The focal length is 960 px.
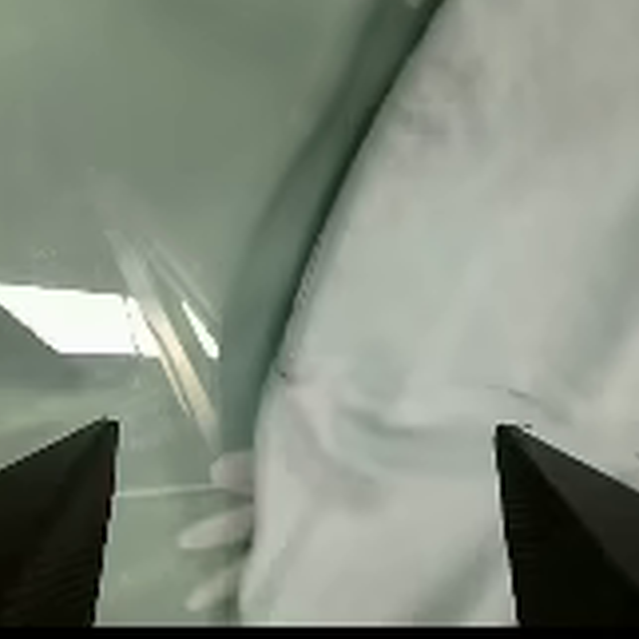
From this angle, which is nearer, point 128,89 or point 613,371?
point 128,89

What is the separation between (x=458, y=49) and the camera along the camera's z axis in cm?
18.8

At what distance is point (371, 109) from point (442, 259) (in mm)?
51

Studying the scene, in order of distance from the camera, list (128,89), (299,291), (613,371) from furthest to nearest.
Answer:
1. (613,371)
2. (299,291)
3. (128,89)

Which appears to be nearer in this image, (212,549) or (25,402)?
(25,402)

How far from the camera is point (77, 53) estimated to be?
14.4cm

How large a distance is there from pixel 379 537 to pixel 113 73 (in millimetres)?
176

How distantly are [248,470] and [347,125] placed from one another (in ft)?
0.288

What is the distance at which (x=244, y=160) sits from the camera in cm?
17.3

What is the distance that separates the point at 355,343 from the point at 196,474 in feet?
0.154

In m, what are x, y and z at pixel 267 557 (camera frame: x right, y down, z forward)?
(-0.014, 0.063, 0.252)

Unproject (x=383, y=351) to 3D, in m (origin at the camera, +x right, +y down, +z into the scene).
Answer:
(0.015, 0.008, 0.229)

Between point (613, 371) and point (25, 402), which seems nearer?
point (25, 402)

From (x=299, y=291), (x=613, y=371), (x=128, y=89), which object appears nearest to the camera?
(x=128, y=89)

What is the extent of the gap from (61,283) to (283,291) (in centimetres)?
5.0

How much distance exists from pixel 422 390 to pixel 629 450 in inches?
5.58

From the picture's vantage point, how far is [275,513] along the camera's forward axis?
0.796ft

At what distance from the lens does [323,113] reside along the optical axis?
177mm

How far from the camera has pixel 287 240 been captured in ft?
0.626

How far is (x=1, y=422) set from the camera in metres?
0.176

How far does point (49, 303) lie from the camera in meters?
0.166

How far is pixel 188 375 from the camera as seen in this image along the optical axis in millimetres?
196

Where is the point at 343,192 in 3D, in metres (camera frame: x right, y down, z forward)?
(0.005, -0.026, 0.192)
